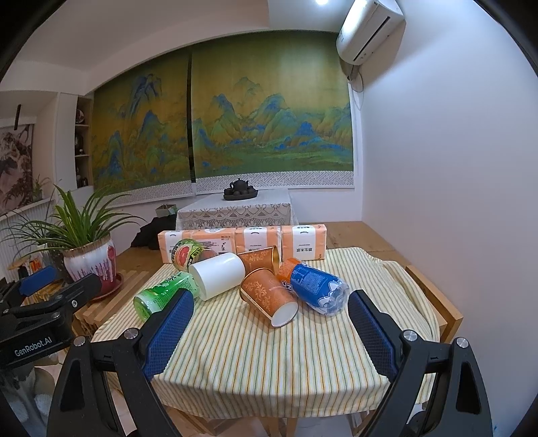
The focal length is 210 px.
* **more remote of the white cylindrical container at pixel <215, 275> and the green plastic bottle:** the white cylindrical container
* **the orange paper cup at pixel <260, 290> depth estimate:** 0.31 m
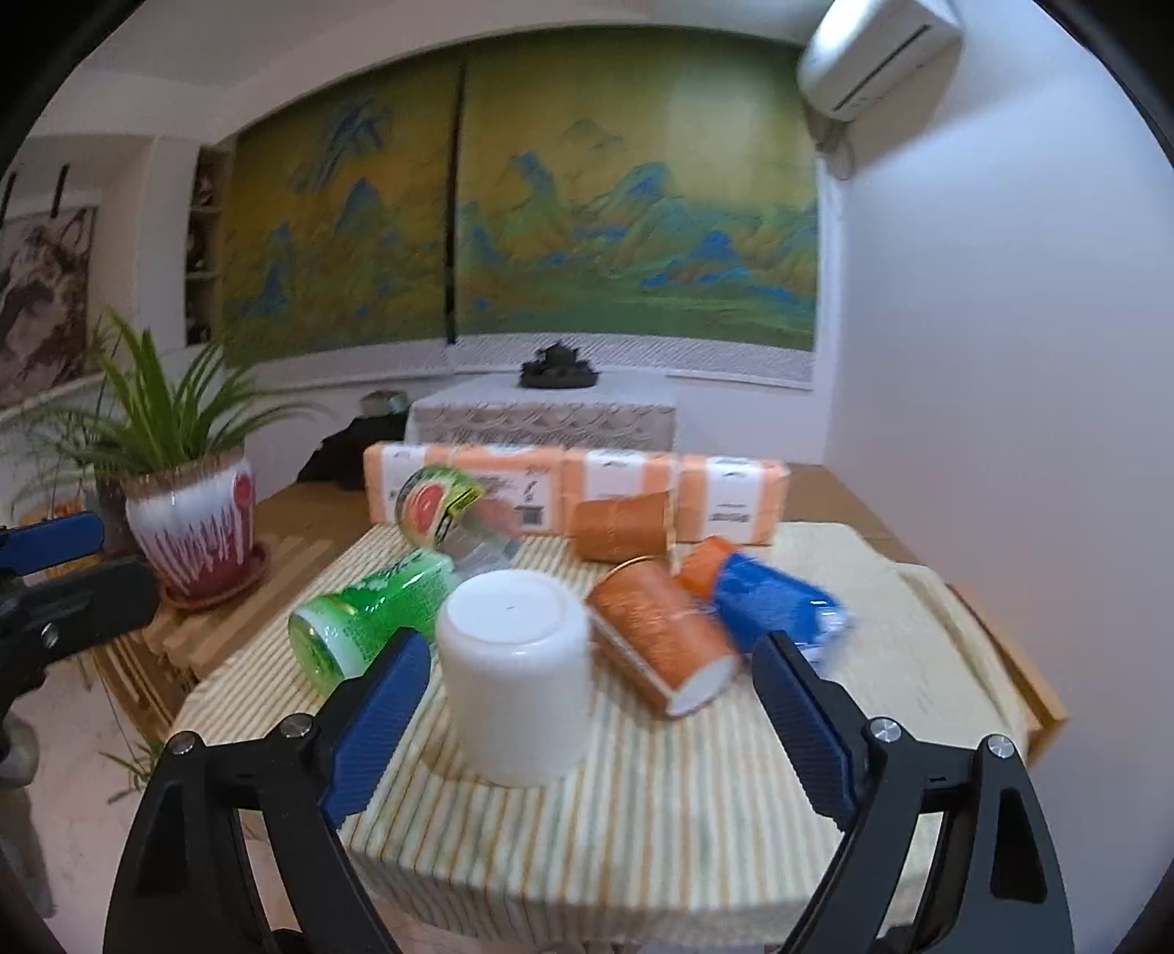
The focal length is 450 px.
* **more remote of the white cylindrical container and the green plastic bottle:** the green plastic bottle
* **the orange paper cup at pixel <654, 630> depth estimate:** 0.25 m
